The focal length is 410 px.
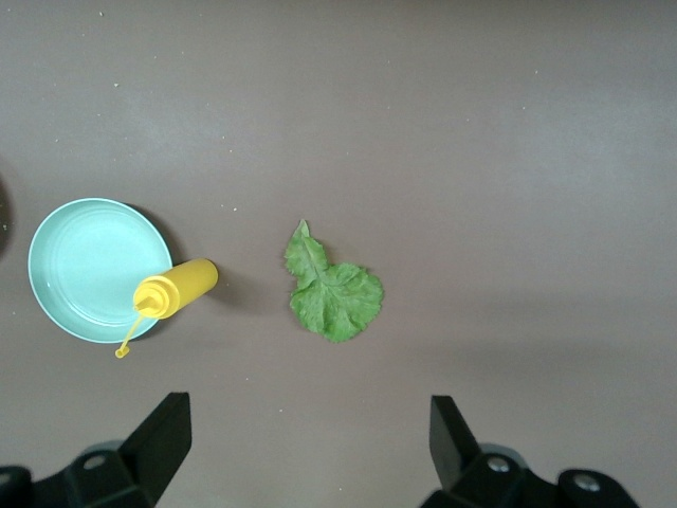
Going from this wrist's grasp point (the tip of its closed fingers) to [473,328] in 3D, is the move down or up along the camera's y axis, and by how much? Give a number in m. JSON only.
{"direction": "down", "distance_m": 0.041}

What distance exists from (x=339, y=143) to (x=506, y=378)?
1.305ft

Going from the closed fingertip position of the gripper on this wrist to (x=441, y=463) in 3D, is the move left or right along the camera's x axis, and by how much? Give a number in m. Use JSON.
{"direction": "right", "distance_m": 0.043}

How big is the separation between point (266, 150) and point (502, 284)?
36.4 cm

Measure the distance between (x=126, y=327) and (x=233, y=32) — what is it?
42.2 cm

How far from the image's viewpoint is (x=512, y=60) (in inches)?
20.16

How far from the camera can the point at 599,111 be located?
20.35 inches

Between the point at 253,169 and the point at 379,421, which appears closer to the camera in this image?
the point at 253,169

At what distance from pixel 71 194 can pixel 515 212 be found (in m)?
0.603

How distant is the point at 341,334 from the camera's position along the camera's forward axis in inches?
22.12

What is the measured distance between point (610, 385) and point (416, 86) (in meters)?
0.491

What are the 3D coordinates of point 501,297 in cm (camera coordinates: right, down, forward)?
(21.9, 5.7, 55.6)

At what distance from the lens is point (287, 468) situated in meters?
0.606

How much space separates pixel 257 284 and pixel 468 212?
0.301 meters

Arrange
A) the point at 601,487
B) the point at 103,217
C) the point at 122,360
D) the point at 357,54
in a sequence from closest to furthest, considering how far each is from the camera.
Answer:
the point at 601,487 < the point at 357,54 < the point at 103,217 < the point at 122,360

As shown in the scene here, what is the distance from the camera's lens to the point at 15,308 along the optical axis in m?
0.585

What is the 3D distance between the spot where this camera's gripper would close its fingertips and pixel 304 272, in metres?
0.391

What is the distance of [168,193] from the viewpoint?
553mm

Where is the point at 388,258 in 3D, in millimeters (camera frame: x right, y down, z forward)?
(64, 4, 555)

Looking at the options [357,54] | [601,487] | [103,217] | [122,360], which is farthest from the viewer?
[122,360]

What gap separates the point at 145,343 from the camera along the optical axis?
586mm

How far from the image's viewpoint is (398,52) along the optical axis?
0.516 metres

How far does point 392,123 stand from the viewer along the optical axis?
529 millimetres

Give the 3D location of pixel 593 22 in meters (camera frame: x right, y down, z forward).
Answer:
(0.313, -0.289, 0.502)

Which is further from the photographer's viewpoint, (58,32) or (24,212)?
(24,212)

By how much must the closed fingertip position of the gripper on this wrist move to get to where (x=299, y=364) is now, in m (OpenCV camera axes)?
(-0.048, 0.095, 0.418)

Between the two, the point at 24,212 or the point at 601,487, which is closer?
the point at 601,487
